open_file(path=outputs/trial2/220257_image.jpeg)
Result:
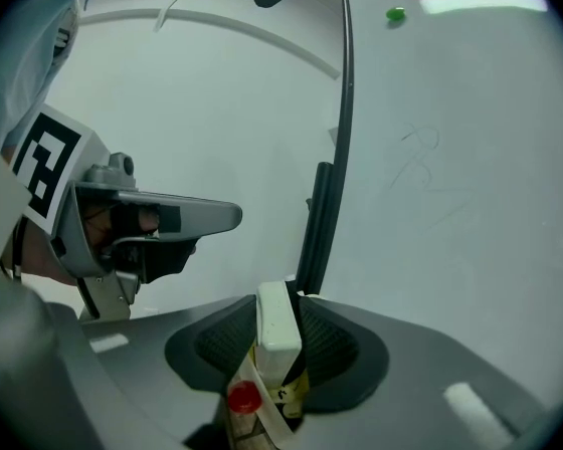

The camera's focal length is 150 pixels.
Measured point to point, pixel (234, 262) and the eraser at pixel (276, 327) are 72 cm apart.
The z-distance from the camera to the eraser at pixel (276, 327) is 9 cm.
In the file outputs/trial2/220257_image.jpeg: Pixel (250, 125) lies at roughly 68 cm from the camera.
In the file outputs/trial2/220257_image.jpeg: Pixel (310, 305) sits 9 cm from the camera.
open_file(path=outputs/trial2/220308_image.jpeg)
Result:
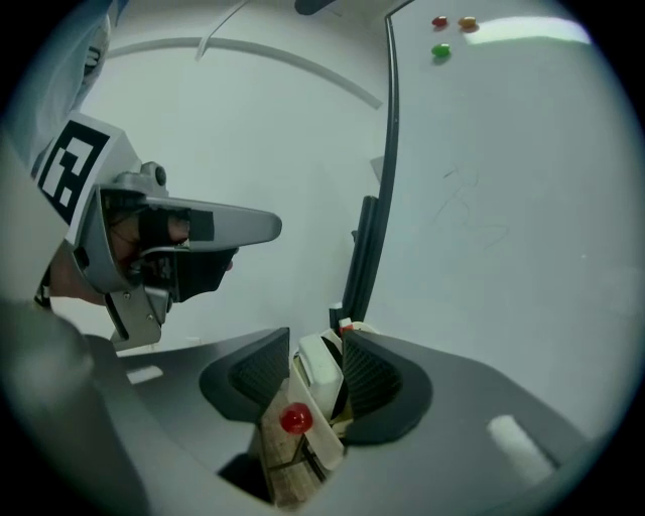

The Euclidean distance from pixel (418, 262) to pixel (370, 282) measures 7 cm.
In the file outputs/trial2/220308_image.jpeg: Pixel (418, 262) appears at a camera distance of 14 cm.
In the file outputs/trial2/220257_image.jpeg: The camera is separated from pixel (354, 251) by 14 cm.
